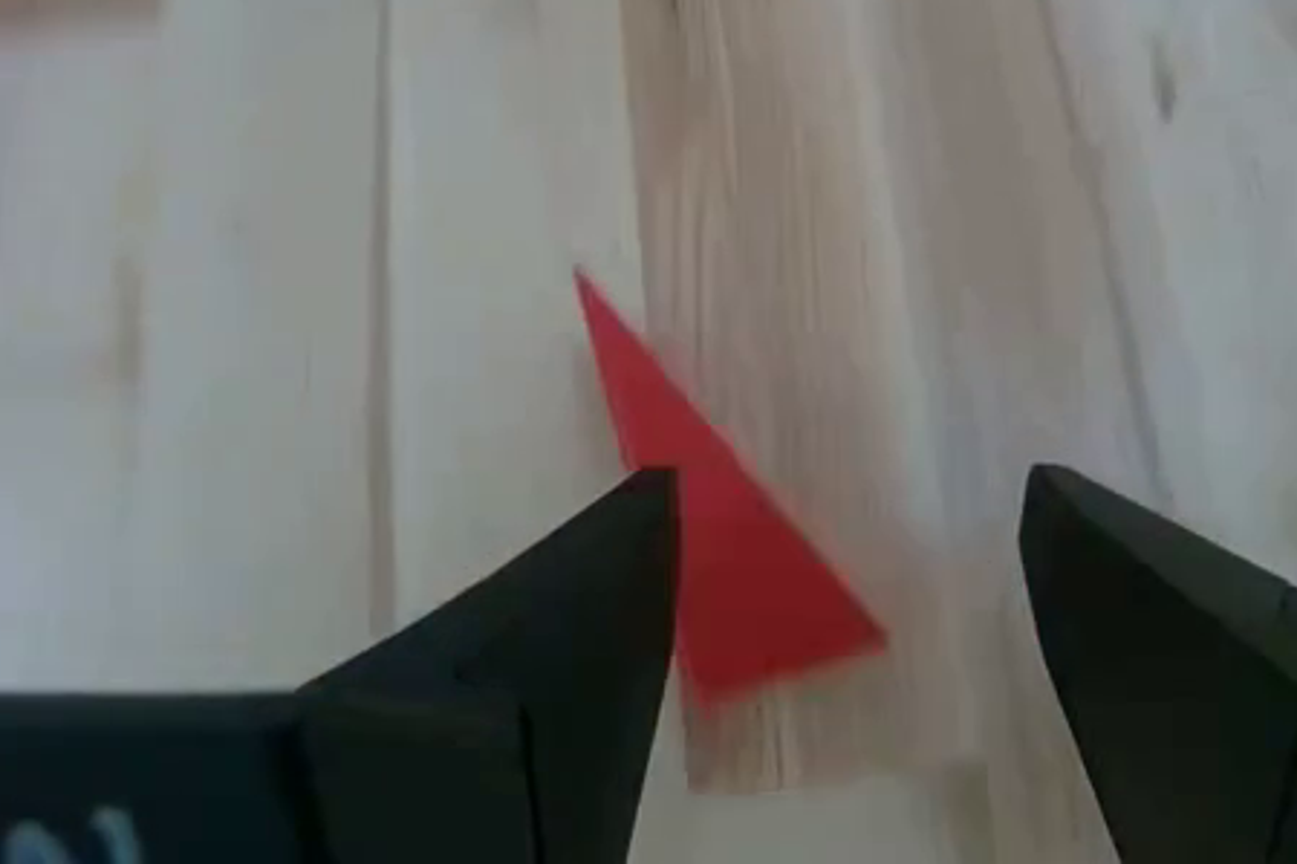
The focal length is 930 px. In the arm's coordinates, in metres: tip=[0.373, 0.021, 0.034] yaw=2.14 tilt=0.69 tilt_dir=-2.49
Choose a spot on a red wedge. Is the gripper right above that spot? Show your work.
Red wedge: pixel (714, 533)
Spot straight below the gripper: (856, 551)
Error right in the picture: about -0.021 m
Error up in the picture: about 0.002 m
Picture right, in the arm's axes = (cos(yaw), sin(yaw)) = (cos(2.14), sin(2.14)) = (-0.539, 0.842)
Picture up, in the arm's axes = (-sin(yaw), cos(yaw)) = (-0.842, -0.539)
Move = error right * picture right + error up * picture up = -0.021 * (-0.539, 0.842) + 0.002 * (-0.842, -0.539) = (0.010, -0.019) m
New position = tip + move = (0.373, 0.021) + (0.010, -0.019) = (0.383, 0.002) m
Distance to move = sqrt(0.010^2 + (-0.019)^2) = 0.021 m
Lined up (within 0.02 m)? 0.021 >= 0.02, so no
